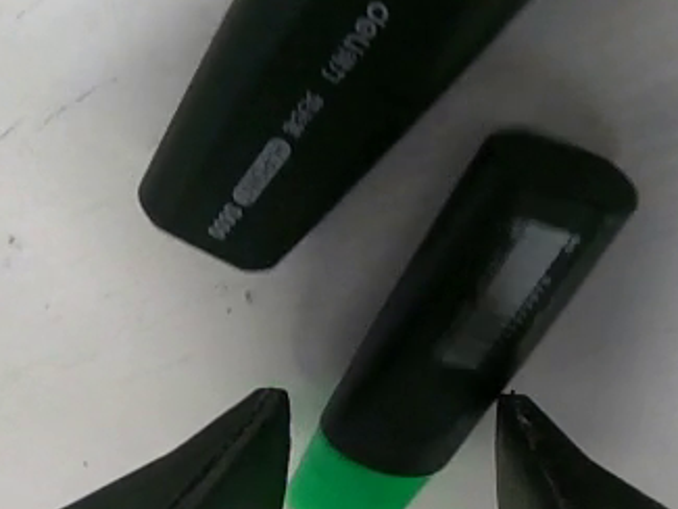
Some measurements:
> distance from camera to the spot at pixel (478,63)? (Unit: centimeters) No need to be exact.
11 centimeters
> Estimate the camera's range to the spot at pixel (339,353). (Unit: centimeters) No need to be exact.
16 centimeters
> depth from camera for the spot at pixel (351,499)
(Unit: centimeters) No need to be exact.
16 centimeters
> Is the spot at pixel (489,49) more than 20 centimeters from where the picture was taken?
no
